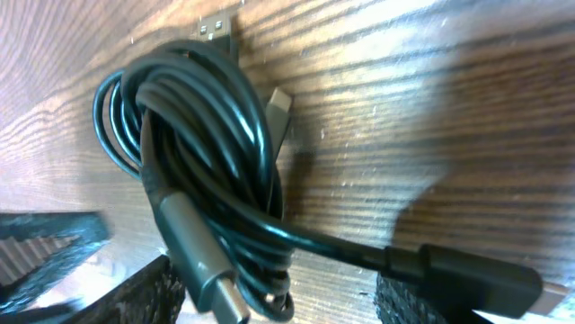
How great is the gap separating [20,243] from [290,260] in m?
0.135

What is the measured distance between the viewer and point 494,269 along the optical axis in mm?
71

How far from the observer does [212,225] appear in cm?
8.4

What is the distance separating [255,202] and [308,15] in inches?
2.44

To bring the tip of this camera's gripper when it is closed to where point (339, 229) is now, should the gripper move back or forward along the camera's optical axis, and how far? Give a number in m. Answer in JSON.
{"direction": "forward", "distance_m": 0.021}

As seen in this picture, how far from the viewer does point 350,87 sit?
94 millimetres

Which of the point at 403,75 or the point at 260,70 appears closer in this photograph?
the point at 403,75

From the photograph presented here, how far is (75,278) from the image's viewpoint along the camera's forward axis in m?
0.405

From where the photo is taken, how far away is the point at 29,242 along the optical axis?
0.138 m

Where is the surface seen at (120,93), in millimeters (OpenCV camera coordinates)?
(-66, -27, 117)

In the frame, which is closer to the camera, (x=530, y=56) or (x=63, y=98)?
(x=530, y=56)

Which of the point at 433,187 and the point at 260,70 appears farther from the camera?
the point at 260,70

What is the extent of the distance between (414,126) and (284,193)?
0.196 feet

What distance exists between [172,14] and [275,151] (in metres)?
0.082

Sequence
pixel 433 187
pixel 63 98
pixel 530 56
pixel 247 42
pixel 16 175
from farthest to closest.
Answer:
pixel 16 175 → pixel 63 98 → pixel 247 42 → pixel 433 187 → pixel 530 56

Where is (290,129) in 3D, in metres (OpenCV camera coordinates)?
(0.002, -0.012, 0.113)

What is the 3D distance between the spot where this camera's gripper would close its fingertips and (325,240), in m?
0.025

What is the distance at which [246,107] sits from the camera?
8.6 centimetres

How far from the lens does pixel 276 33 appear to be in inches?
4.05

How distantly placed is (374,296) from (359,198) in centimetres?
4.3

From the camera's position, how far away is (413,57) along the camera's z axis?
8.1 cm

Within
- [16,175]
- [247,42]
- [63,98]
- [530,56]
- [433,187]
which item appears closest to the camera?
[530,56]

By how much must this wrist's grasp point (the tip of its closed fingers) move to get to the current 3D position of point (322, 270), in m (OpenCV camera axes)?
(0.017, 0.013, 0.033)

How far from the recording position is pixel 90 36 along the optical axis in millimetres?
174

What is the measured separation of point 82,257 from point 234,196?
0.115m

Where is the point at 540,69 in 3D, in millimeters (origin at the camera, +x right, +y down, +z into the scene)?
(59, -21, 67)

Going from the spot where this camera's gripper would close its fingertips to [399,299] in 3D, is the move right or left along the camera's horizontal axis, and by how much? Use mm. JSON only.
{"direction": "right", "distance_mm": 30}
